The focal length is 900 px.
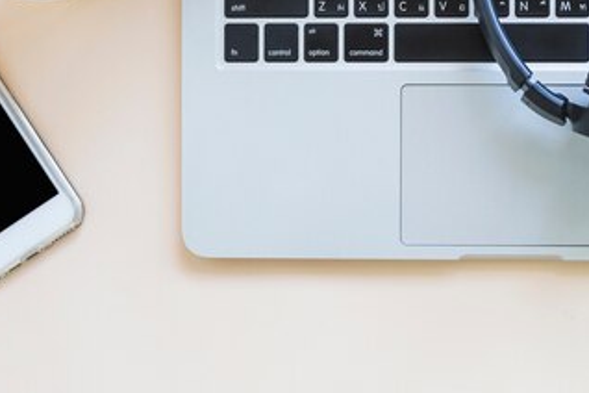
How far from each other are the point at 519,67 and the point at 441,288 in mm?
154

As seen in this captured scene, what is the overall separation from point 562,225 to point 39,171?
13.0 inches

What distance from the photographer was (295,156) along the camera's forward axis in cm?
55

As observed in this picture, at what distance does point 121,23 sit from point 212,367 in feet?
0.75

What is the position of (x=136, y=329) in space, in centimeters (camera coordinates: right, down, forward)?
(-10, 9, 59)

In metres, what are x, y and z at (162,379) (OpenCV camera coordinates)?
(-0.08, 0.12, 0.59)

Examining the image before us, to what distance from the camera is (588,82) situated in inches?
19.5

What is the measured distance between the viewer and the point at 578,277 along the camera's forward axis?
570mm

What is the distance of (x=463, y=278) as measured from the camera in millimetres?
573

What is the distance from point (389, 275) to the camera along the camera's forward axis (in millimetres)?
577

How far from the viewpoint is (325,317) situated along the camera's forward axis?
1.91ft

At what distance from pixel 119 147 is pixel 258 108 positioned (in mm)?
100

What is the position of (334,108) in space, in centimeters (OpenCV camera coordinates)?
(2, -5, 55)

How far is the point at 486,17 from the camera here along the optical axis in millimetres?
506

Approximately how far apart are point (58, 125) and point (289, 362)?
21cm

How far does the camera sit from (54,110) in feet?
1.93

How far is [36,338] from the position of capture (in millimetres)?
596

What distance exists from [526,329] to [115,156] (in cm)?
29
